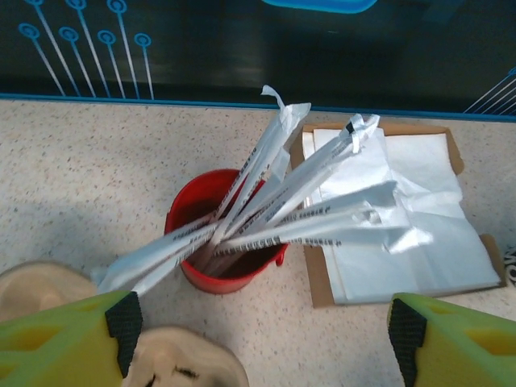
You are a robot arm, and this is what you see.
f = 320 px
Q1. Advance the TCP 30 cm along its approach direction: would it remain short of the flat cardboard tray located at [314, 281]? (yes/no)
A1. No.

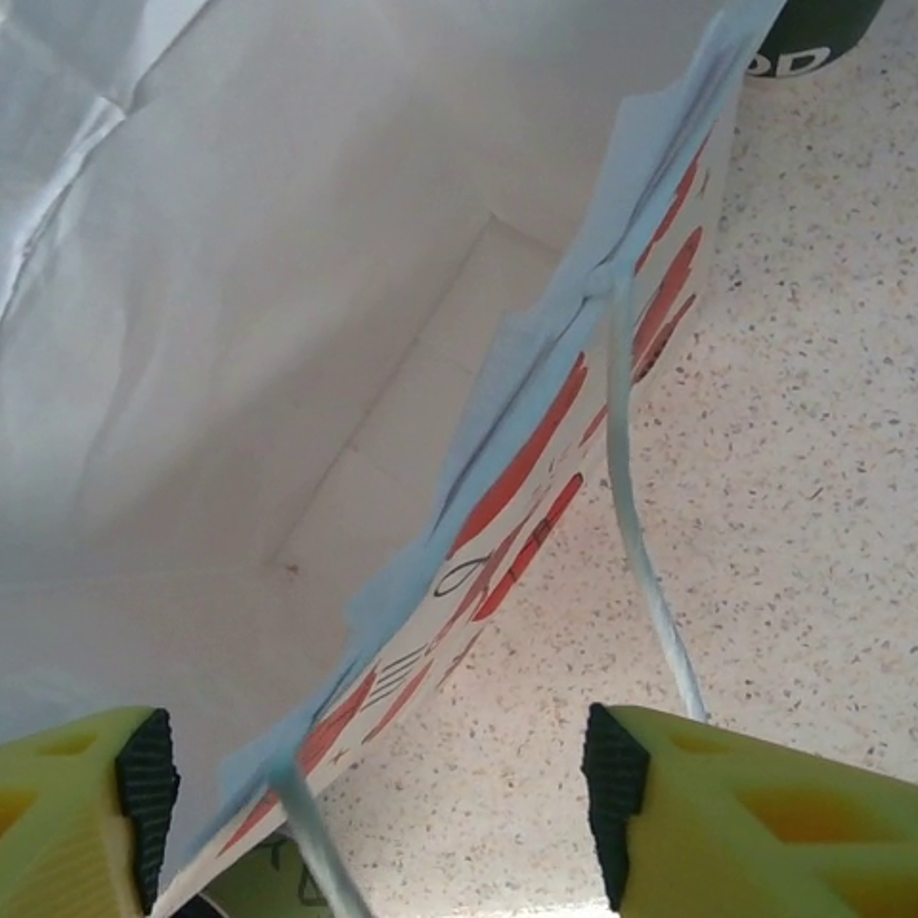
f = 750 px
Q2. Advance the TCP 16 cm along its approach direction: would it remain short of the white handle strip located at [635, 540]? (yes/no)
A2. Yes.

